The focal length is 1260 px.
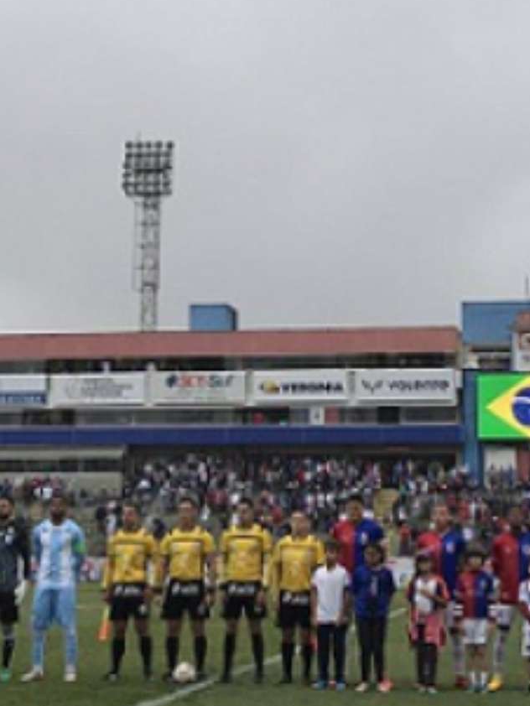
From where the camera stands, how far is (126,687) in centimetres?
1302

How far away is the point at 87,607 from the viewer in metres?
27.7

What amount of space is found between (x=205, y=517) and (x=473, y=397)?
64.8 feet

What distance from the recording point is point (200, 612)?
13.5 m

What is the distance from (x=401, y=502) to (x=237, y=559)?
3155 centimetres

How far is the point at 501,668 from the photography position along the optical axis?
14.3 meters

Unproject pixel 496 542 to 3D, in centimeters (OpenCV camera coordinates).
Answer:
(264, 217, 1430)

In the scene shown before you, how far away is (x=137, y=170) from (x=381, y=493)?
3345 cm

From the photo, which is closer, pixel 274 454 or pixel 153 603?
pixel 153 603

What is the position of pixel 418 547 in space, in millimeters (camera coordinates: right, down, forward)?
(1748, 2230, 14316)

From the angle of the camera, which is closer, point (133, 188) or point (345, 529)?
point (345, 529)

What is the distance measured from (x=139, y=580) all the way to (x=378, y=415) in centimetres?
4649

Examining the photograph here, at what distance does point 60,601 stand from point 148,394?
158 feet

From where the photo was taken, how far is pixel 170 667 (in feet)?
44.9

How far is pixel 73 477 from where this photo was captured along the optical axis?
59.8 m

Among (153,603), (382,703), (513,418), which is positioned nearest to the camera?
(382,703)

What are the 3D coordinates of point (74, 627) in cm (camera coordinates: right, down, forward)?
(-207, 298, 1378)

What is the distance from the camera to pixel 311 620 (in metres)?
13.4

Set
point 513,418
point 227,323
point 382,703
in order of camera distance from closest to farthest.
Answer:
point 382,703
point 513,418
point 227,323

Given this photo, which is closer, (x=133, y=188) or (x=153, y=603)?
(x=153, y=603)

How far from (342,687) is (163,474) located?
41.9 m

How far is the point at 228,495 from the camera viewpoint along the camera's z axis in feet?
152

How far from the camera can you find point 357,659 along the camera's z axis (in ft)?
54.2
